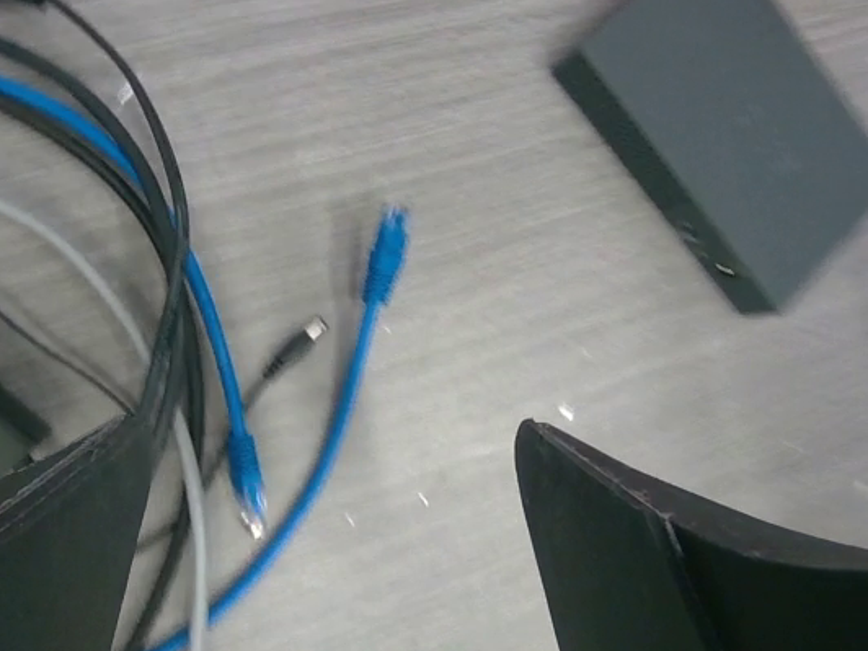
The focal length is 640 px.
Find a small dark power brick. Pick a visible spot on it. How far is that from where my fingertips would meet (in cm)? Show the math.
Where the fingertips would meet: pixel (333, 437), depth ≈ 14.9 cm
Small dark power brick: pixel (699, 85), depth ≈ 29.3 cm
Ahead = object depth − fingertip depth = 29.3 − 14.9 = 14.4 cm
Right of the fingertips ≈ 16.6 cm
Down from the fingertips ≈ -14.4 cm
Distance = √(ahead² + right² + down²) = √(14.4² + 16.6² + (-14.4)²) = 26.3 cm
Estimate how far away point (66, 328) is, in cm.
25.6
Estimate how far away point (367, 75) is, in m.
0.283
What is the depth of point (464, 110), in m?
0.292
